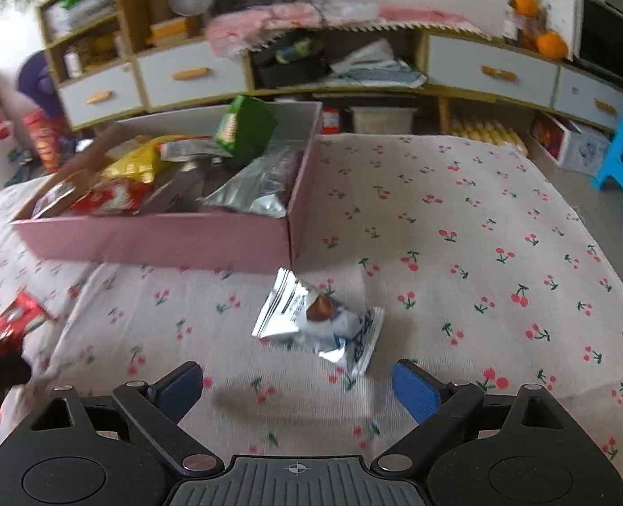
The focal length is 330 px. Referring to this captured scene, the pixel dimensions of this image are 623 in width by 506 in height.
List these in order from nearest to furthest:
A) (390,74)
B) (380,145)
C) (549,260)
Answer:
(549,260) → (380,145) → (390,74)

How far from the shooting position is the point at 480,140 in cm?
100.7

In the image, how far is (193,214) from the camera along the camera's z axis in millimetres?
179

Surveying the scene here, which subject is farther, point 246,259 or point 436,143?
point 436,143

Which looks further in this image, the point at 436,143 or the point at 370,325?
the point at 436,143

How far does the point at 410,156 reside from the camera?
1.025 ft

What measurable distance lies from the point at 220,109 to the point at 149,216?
0.641 ft

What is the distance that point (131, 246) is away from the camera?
20.3cm

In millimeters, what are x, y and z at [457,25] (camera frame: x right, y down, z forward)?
(436, -690, 754)

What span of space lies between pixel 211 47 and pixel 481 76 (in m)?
0.831

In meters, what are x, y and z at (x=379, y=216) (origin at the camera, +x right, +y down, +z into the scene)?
(0.049, -0.027, 0.240)

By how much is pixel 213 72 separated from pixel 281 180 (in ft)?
3.087

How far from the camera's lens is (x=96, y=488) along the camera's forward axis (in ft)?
0.123

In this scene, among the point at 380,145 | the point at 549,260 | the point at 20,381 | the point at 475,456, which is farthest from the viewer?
the point at 380,145

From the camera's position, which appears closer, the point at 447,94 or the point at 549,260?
the point at 549,260

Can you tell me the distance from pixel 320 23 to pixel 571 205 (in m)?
0.930

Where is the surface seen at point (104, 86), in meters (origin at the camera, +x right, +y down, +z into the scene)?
(-0.725, -0.621, 0.920)

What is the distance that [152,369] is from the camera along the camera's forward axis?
157mm

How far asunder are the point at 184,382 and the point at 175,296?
10.0cm

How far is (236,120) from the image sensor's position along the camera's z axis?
0.231m

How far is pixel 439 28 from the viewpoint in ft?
2.497

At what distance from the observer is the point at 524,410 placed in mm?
66

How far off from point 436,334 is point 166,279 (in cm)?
17.0
